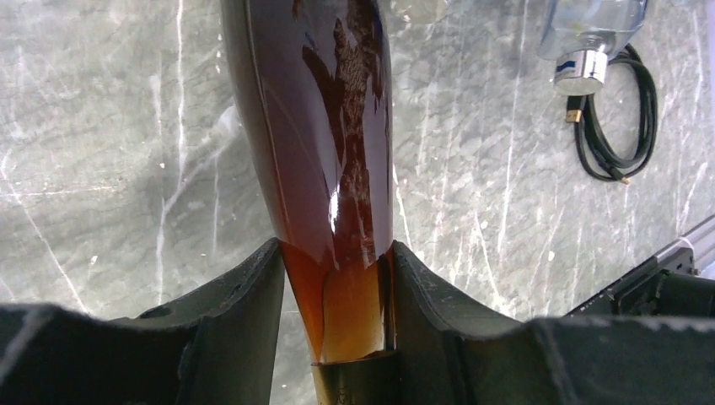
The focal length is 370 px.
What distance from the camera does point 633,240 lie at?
0.460m

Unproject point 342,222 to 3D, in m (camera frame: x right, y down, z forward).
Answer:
(-0.005, 0.006, 0.126)

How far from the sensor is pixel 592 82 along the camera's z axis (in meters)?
0.268

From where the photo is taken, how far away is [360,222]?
0.129 meters

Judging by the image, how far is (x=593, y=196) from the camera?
0.414 metres

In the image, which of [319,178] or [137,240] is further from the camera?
[137,240]

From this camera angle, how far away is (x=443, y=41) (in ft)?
0.996

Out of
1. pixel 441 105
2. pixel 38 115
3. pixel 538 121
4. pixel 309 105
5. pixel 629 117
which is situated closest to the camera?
pixel 309 105

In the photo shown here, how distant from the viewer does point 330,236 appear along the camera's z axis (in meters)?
0.126

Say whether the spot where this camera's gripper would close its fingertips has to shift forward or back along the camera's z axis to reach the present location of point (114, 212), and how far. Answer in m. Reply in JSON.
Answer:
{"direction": "forward", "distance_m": 0.051}

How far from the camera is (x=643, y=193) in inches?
18.41

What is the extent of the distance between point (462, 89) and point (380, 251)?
0.232m

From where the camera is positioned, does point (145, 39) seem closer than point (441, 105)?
Yes

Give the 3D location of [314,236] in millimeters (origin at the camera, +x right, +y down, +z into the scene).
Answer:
(-15, 11, 126)

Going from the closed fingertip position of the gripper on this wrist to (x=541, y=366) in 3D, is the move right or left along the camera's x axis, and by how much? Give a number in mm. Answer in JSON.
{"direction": "right", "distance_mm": 24}

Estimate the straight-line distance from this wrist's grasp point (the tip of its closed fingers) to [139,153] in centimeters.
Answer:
13.7

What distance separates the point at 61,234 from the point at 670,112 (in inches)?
26.60

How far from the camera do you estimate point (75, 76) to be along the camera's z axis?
0.622 feet

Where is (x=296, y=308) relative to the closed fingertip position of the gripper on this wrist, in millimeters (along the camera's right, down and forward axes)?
(-36, 55, 104)

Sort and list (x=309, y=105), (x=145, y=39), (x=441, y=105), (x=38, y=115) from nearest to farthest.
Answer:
1. (x=309, y=105)
2. (x=38, y=115)
3. (x=145, y=39)
4. (x=441, y=105)

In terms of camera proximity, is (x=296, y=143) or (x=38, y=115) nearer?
(x=296, y=143)

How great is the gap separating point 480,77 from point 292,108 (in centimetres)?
25.3

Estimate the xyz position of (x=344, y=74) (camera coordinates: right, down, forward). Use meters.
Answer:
(-0.004, -0.045, 0.125)

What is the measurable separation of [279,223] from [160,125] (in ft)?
0.416

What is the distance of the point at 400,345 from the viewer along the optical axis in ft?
0.367

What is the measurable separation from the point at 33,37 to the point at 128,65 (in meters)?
0.041

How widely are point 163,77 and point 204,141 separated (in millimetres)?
42
